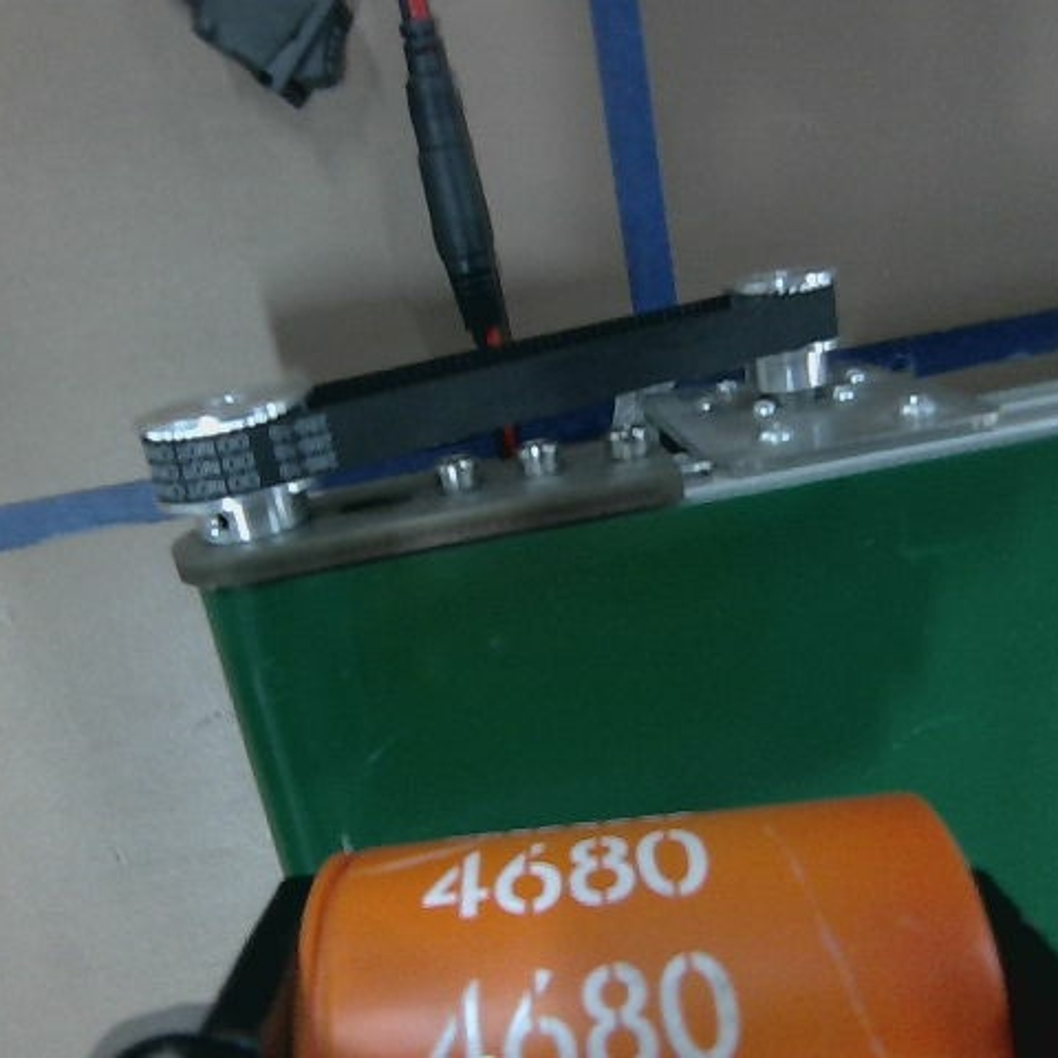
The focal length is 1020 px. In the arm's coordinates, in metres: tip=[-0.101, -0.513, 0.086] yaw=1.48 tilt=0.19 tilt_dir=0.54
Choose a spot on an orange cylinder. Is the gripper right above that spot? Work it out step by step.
Orange cylinder: pixel (812, 931)
Where the gripper would land: (603, 825)
Error right in the image ≈ 0.014 m
Error up in the image ≈ 0.023 m, after correcting for the viewing angle (in raw pixels, the point is below the landing spot)
Image right, in the arm's axes = (cos(yaw), sin(yaw)) = (cos(1.48), sin(1.48)) = (0.091, 0.996)
Image up, in the arm's axes = (-sin(yaw), cos(yaw)) = (-0.996, 0.091)
Move = error right × image right + error up × image up = 0.014 × (0.091, 0.996) + 0.023 × (-0.996, 0.091) = (-0.022, 0.016) m
Target = tip + move = (-0.101, -0.513) + (-0.022, 0.016) = (-0.123, -0.497) m
Distance to move = √((-0.022)² + 0.016²) = 0.027 m
Lined up (within 0.02 m)? 0.027 ≥ 0.02, so no
